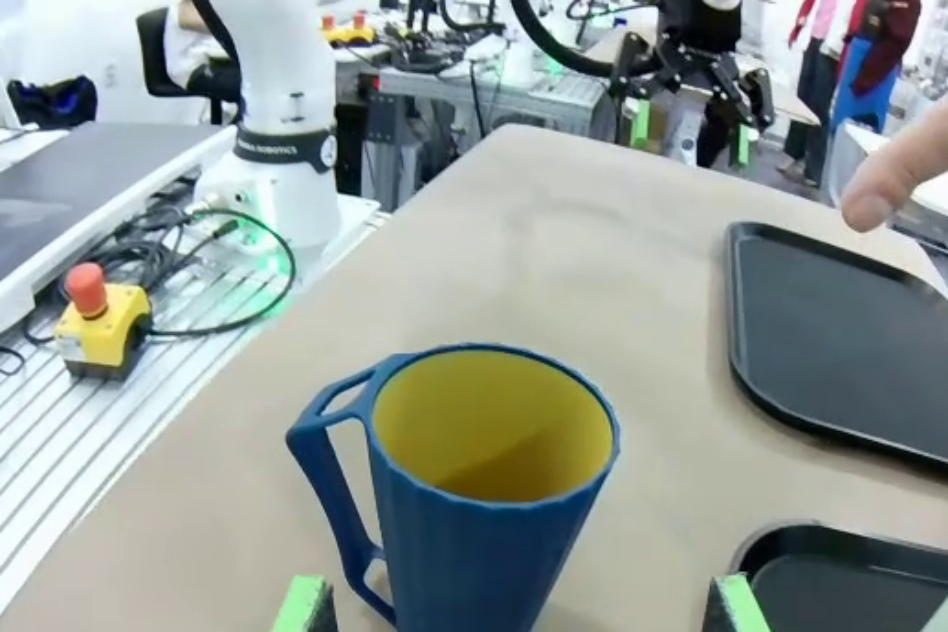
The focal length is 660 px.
Q1. What depth direction, closer to the camera or farther from it, takes the tray located at (849, 348) to the blue mug?
A. closer
B. farther
A1. A.

Q2. The blue mug stays put; if you carried the tray located at (849, 348) there, would you move it right or left across the image?
A. left
B. right
A2. A.

Q3. Considering only width, is the blue mug narrow enough to pass between fingers opened to 41 millimetres?
A. Yes
B. No
A3. B.

